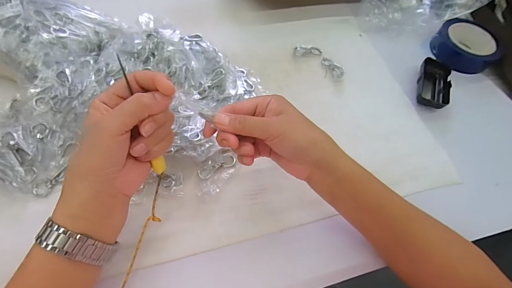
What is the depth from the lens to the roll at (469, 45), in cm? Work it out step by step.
Edges: (442, 25), (495, 62)
Real size parallel to the image plane: about 13.0 cm
Size in the image = sqrt((495 - 442)^2 + (62 - 25)^2) = 65 px
Focal length: about 270 px
Distance = focal length * real size / size in the image = 270 * 13.0 / 65 = 54.0 cm
